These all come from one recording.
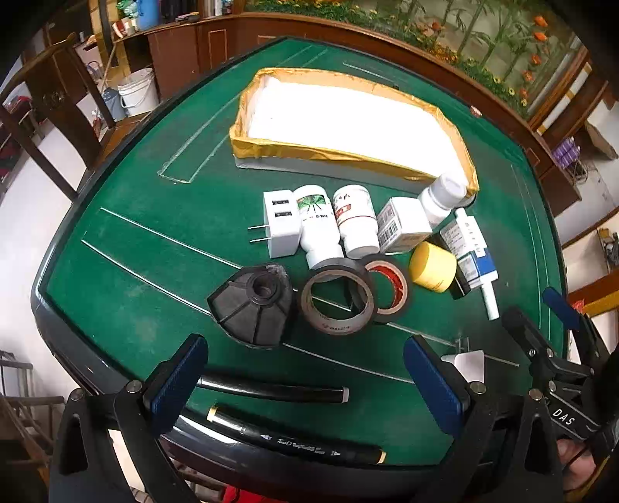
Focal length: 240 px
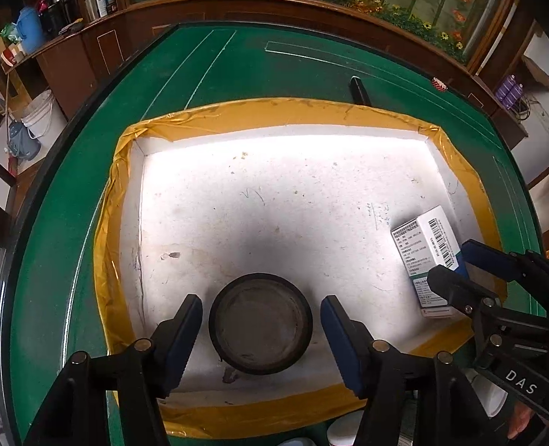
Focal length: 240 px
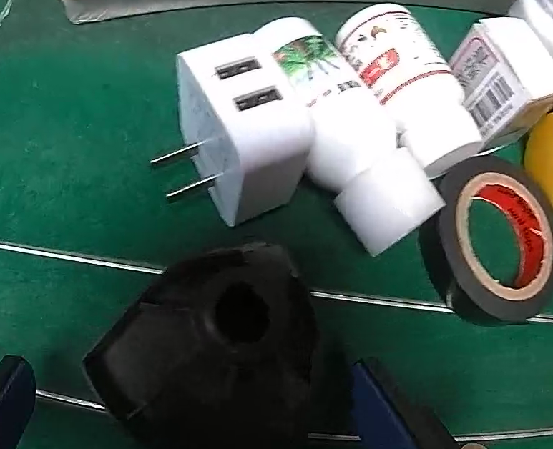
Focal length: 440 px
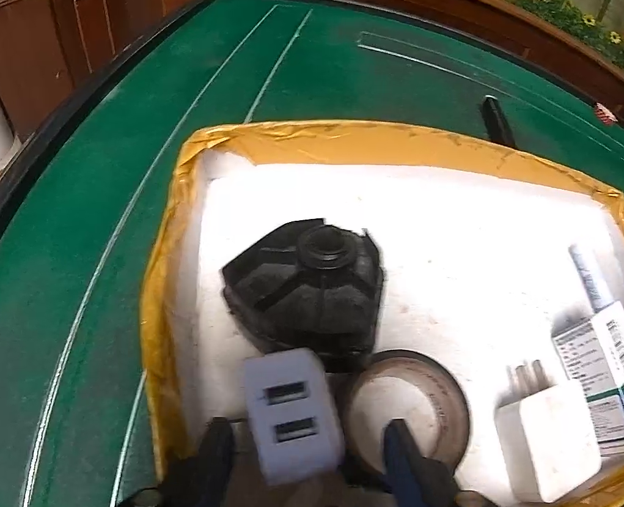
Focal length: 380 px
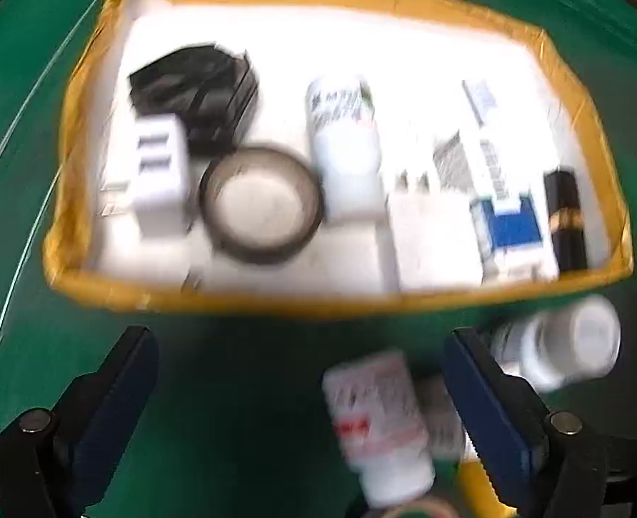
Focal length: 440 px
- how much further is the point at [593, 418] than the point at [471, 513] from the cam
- 1.4 inches.
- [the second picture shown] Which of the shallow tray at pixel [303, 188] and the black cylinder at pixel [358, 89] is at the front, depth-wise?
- The shallow tray.
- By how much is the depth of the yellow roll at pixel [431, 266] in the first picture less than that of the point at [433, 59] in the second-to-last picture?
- 7.6 inches.
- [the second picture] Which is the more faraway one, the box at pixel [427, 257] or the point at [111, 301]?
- The box at pixel [427, 257].
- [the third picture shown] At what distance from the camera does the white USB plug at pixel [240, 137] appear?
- 3.9 inches.
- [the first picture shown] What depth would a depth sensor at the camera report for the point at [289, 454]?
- 5.0 inches.
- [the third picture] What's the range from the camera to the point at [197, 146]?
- 5.4 inches.
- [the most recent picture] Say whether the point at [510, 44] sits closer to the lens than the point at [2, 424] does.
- No.
